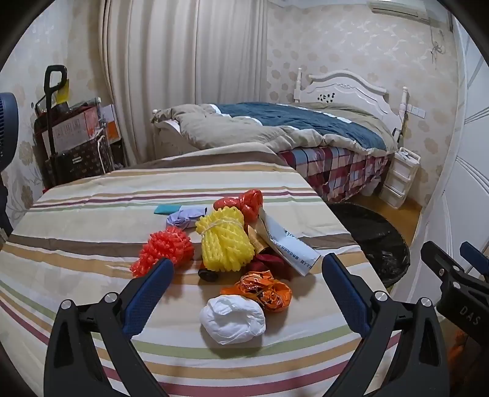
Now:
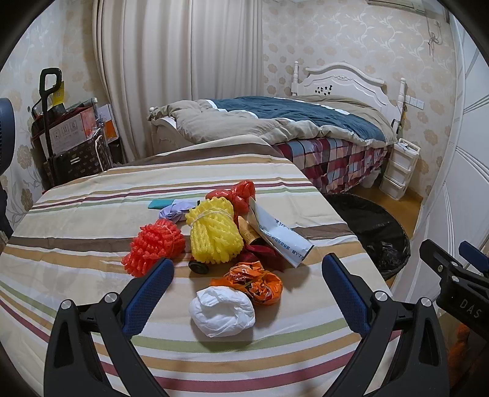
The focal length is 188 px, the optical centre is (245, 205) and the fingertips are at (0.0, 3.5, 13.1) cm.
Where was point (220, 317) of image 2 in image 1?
[233, 325]
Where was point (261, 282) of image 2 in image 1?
[271, 291]
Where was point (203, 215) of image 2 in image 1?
[215, 224]
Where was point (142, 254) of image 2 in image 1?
[152, 262]
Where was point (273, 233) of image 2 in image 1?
[282, 242]
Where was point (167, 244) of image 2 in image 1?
[178, 252]
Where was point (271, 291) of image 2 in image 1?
[281, 300]
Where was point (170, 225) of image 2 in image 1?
[180, 233]
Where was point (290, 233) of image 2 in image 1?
[298, 243]
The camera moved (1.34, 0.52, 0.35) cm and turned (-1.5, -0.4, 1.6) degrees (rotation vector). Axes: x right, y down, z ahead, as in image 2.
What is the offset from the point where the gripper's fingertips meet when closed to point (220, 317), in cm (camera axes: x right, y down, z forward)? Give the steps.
Match in image 1: (233, 325)
Lens distortion: too large to triangulate
Depth by eye ~ 12.9 cm
Right of the camera ~ -2.0 cm
Down from the camera ~ 8.9 cm
Offset = (right, down, depth) - fingertips = (-2.0, 8.9, 12.9) - (0.0, 3.5, 13.1) = (-2.0, 5.4, -0.2) cm
Between the fingers? no
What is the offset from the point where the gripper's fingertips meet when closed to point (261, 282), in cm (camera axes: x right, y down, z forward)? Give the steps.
Match in image 1: (271, 291)
Lens distortion: too large to triangulate
Depth by eye ~ 15.5 cm
Right of the camera ~ 1.4 cm
Down from the camera ~ 6.8 cm
Offset = (right, down, depth) - fingertips = (1.4, 6.8, 15.5) - (0.0, 3.5, 13.1) = (1.4, 3.3, 2.4) cm
Between the fingers? no
